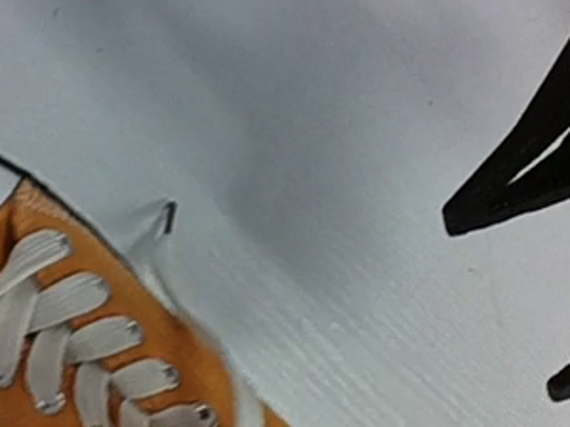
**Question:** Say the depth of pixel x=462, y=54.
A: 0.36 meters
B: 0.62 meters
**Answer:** A: 0.36 meters

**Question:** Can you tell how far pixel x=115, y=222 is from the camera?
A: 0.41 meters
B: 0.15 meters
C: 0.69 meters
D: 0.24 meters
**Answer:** D: 0.24 meters

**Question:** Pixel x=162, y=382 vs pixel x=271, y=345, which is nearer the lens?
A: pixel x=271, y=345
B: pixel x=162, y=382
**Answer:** B: pixel x=162, y=382

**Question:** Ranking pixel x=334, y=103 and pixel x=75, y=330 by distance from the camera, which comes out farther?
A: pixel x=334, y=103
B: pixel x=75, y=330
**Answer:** A: pixel x=334, y=103

